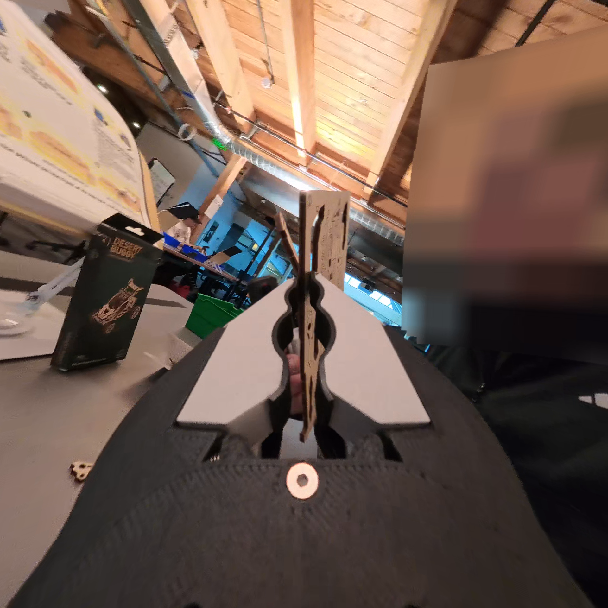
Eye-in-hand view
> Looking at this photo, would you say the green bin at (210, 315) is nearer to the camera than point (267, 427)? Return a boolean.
False
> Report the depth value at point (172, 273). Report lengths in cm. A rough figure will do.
Maybe 334 cm.
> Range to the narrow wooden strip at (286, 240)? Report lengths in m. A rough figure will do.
0.17 m from the camera.
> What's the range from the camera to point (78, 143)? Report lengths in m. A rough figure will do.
About 0.34 m from the camera.
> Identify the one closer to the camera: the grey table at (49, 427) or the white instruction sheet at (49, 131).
The closer one is the grey table.
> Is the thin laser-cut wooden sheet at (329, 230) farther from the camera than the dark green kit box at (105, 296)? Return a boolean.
False
